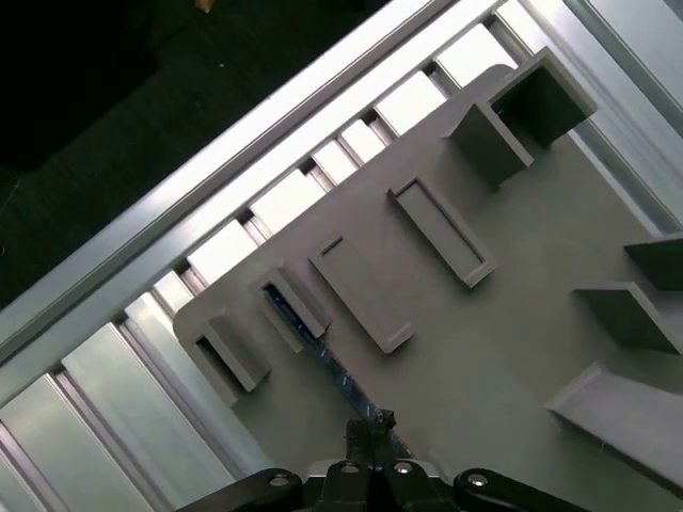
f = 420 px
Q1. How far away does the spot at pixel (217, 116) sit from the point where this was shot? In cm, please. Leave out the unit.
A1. 103.7

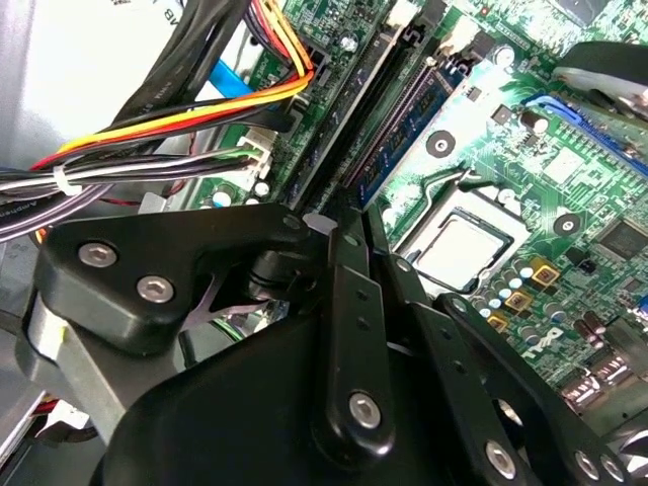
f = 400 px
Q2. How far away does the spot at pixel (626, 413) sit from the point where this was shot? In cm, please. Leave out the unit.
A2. 19.4

